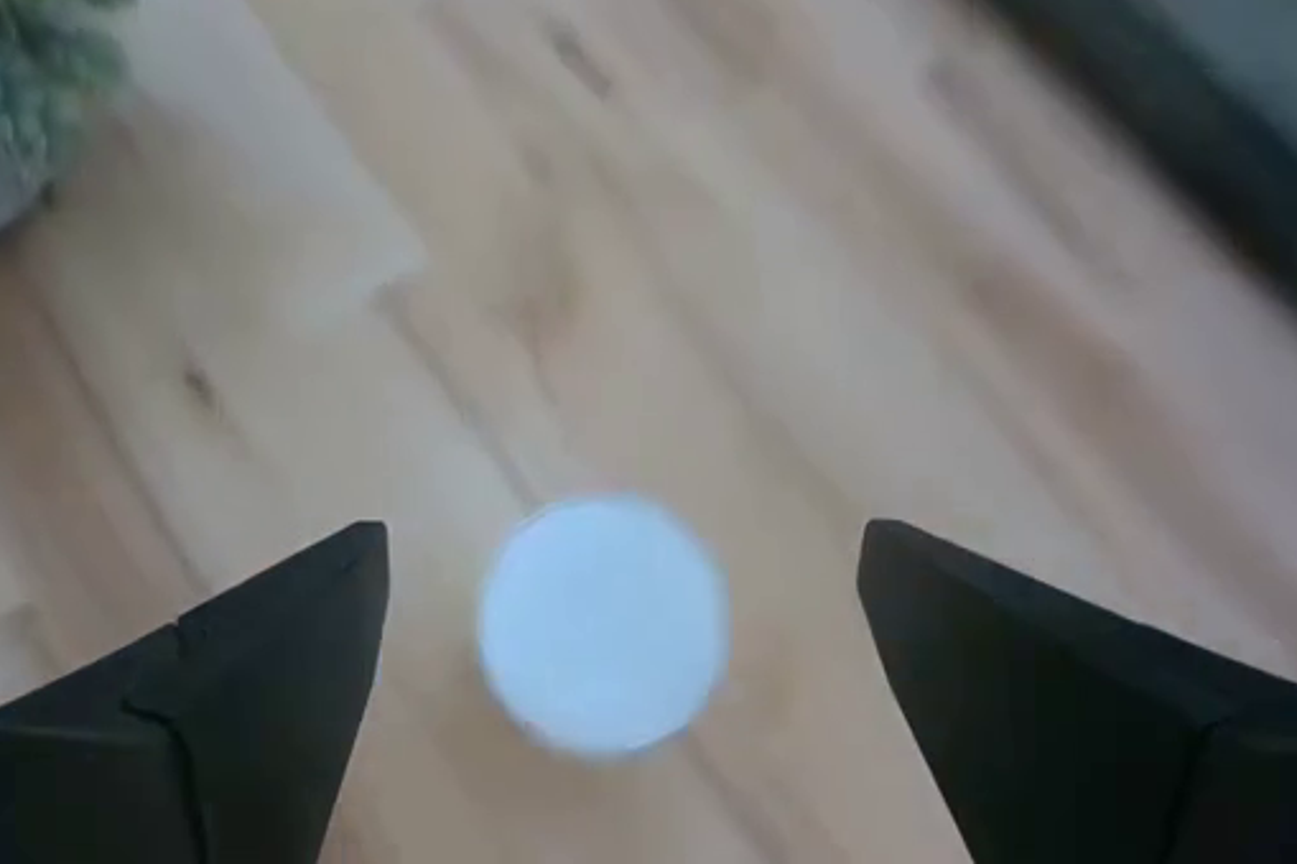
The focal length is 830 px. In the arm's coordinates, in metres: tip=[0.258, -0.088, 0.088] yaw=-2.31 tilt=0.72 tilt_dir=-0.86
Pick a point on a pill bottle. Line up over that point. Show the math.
Pill bottle: pixel (600, 625)
Spot straight below the gripper: (585, 588)
Error right in the picture ≈ 0.002 m
Error up in the picture ≈ -0.006 m
Picture right, in the arm's axes = (cos(yaw), sin(yaw)) = (cos(-2.31), sin(-2.31)) = (-0.674, -0.739)
Picture up, in the arm's axes = (-sin(yaw), cos(yaw)) = (0.739, -0.674)
Move = error right · picture right + error up · picture up = 0.002 · (-0.674, -0.739) + (-0.006) · (0.739, -0.674) = (-0.006, 0.003) m
New position = tip + move = (0.258, -0.088) + (-0.006, 0.003) = (0.252, -0.085) m
Distance to move = √((-0.006)² + 0.003²) = 0.007 m
Lined up to begin with (within 0.02 m)? 0.007 < 0.02, so yes
